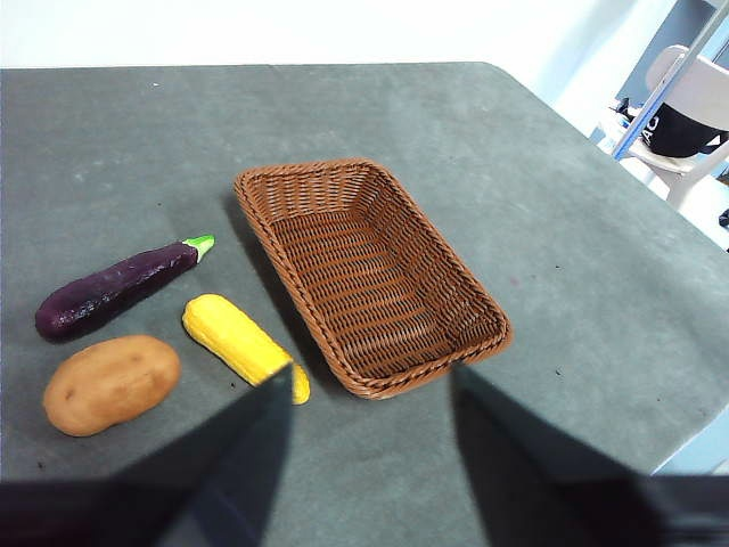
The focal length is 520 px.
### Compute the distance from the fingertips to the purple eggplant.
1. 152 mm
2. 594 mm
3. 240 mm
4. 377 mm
4

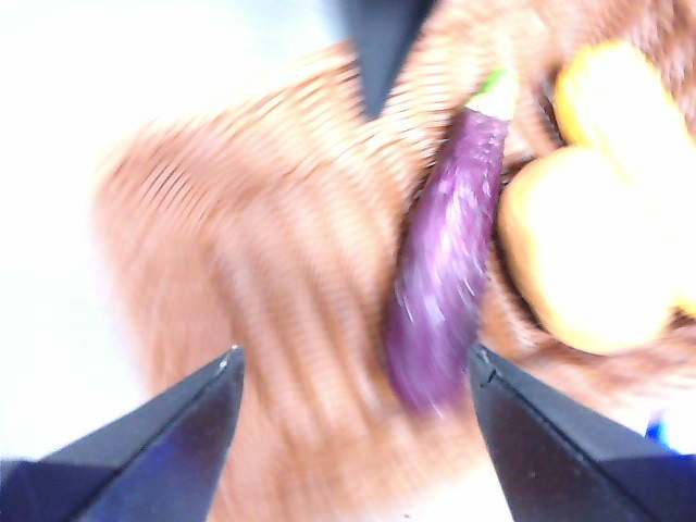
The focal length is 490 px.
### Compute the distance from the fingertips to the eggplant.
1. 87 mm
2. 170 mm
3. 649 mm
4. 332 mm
1

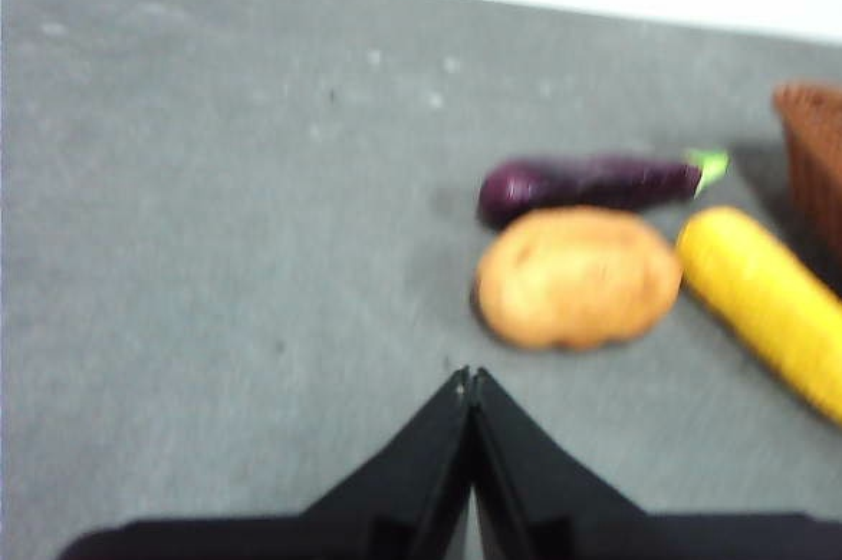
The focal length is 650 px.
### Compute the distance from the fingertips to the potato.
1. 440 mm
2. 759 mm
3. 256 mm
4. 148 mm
4

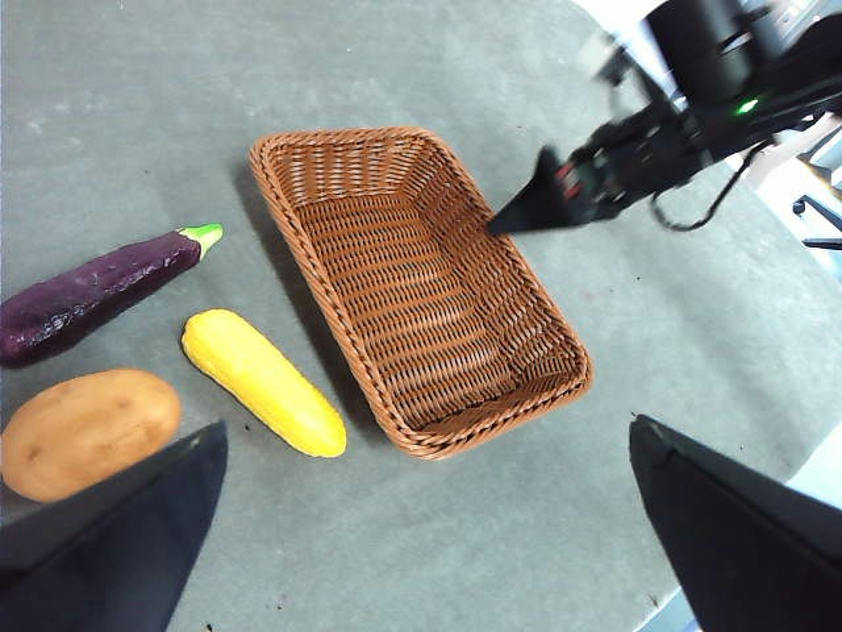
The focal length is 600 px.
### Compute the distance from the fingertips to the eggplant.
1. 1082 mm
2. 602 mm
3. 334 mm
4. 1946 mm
3

